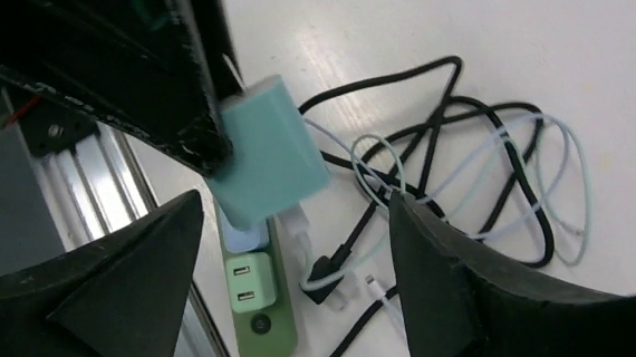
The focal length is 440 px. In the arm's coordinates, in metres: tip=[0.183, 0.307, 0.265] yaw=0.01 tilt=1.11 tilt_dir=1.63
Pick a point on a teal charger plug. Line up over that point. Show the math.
Teal charger plug: pixel (276, 169)
Spot straight below the gripper: (296, 203)
Offset right in the picture ≈ -0.006 m
Offset up in the picture ≈ 0.012 m
Picture right, in the arm's axes = (cos(yaw), sin(yaw)) = (cos(0.01), sin(0.01)) = (1.000, 0.010)
Picture up, in the arm's axes = (-sin(yaw), cos(yaw)) = (-0.010, 1.000)
Move = offset right · picture right + offset up · picture up = -0.006 · (1.000, 0.010) + 0.012 · (-0.010, 1.000) = (-0.006, 0.012) m
New position = tip + move = (0.183, 0.307) + (-0.006, 0.012) = (0.177, 0.319) m
Distance to move = √((-0.006)² + 0.012²) = 0.013 m
Lined up already (within 0.02 m)? 0.013 < 0.02, so yes
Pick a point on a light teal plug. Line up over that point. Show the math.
Light teal plug: pixel (249, 272)
Spot straight below the gripper: (296, 203)
Offset right in the picture ≈ -0.060 m
Offset up in the picture ≈ -0.031 m
Picture right, in the arm's axes = (cos(yaw), sin(yaw)) = (cos(0.01), sin(0.01)) = (1.000, 0.010)
Picture up, in the arm's axes = (-sin(yaw), cos(yaw)) = (-0.010, 1.000)
Move = offset right · picture right + offset up · picture up = -0.060 · (1.000, 0.010) + (-0.031) · (-0.010, 1.000) = (-0.060, -0.032) m
New position = tip + move = (0.183, 0.307) + (-0.060, -0.032) = (0.123, 0.275) m
Distance to move = √((-0.060)² + (-0.032)²) = 0.068 m
Lined up already (within 0.02 m)? 0.068 ≥ 0.02, so no
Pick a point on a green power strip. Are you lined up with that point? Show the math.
Green power strip: pixel (267, 334)
Spot straight below the gripper: (296, 203)
Offset right in the picture ≈ -0.057 m
Offset up in the picture ≈ -0.083 m
Picture right, in the arm's axes = (cos(yaw), sin(yaw)) = (cos(0.01), sin(0.01)) = (1.000, 0.010)
Picture up, in the arm's axes = (-sin(yaw), cos(yaw)) = (-0.010, 1.000)
Move = offset right · picture right + offset up · picture up = -0.057 · (1.000, 0.010) + (-0.083) · (-0.010, 1.000) = (-0.056, -0.084) m
New position = tip + move = (0.183, 0.307) + (-0.056, -0.084) = (0.127, 0.223) m
Distance to move = √((-0.056)² + (-0.084)²) = 0.101 m
Lined up (within 0.02 m)? 0.101 ≥ 0.02, so no
